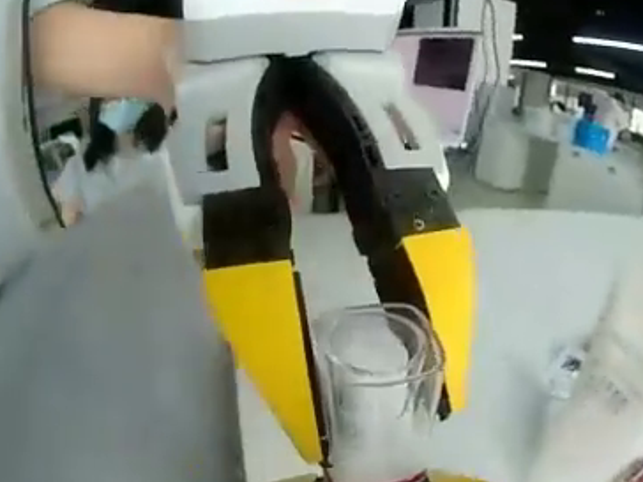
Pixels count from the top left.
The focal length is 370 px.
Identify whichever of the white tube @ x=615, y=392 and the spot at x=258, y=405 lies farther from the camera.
The spot at x=258, y=405

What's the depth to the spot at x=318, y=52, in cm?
12.9 cm

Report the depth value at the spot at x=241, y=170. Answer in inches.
4.0 in

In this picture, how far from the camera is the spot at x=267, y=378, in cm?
8.0 cm

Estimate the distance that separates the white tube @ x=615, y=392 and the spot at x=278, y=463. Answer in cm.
21.9 cm

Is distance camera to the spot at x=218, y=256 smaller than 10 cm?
Yes

